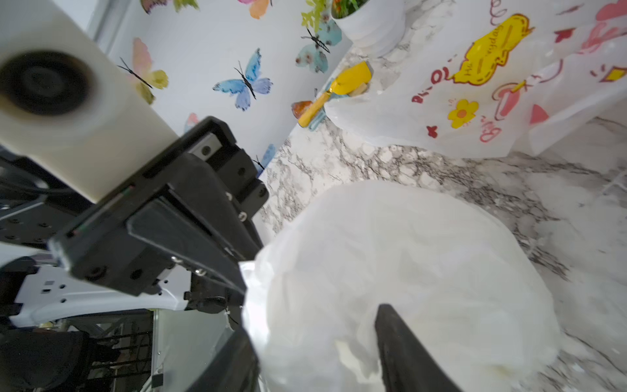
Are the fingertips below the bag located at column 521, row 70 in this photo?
yes
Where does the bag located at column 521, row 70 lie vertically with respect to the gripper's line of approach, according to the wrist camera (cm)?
up 9.5
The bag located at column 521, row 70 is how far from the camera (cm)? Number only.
23.0
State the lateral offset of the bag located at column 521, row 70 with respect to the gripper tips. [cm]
right 21.5
